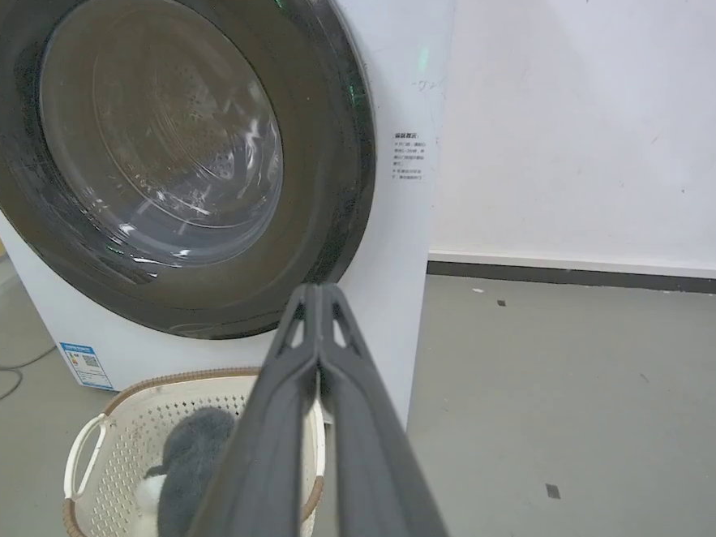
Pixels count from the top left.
The range from the camera to pixel (479, 193) is 936 mm.
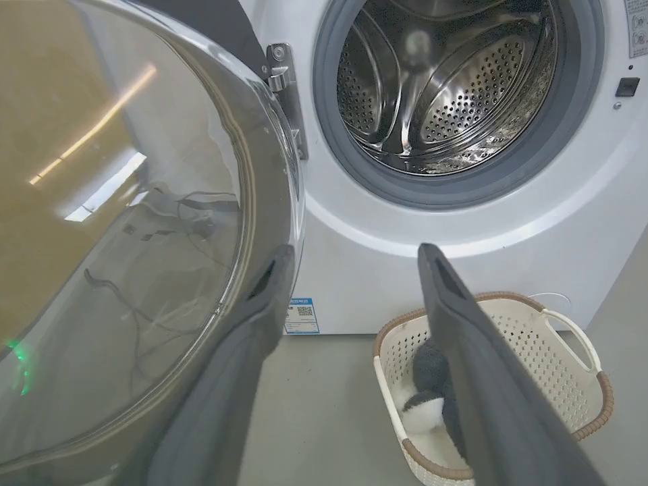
The range from the camera to pixel (437, 208) is 477 mm.
